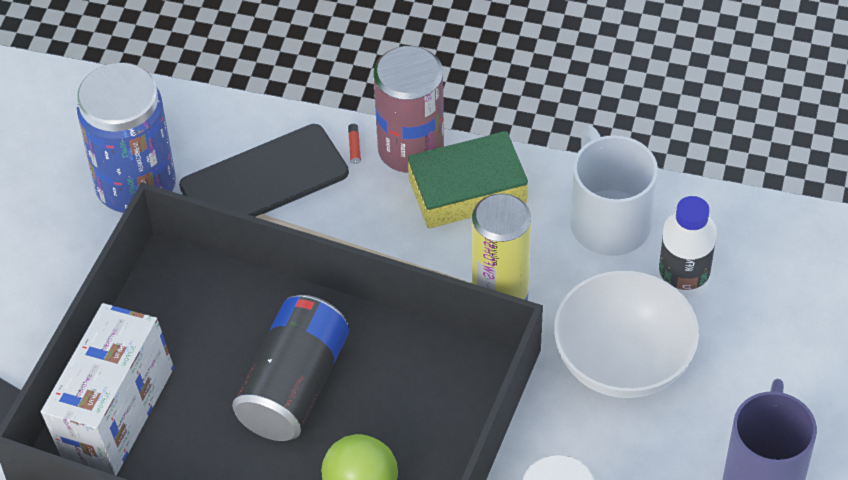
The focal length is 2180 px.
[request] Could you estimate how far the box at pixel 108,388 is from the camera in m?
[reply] Close to 1.90 meters.
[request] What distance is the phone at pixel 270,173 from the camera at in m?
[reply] 2.13 meters from the camera.
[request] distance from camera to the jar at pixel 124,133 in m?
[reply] I'd estimate 2.02 meters.
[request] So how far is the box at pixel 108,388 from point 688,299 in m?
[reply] ~0.55 meters
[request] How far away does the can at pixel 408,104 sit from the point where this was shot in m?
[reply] Estimated at 2.05 meters.
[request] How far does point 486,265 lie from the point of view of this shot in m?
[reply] It's about 1.96 meters away.
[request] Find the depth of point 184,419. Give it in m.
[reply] Estimated at 1.98 meters.
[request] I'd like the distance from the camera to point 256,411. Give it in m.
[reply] Looks like 1.93 meters.
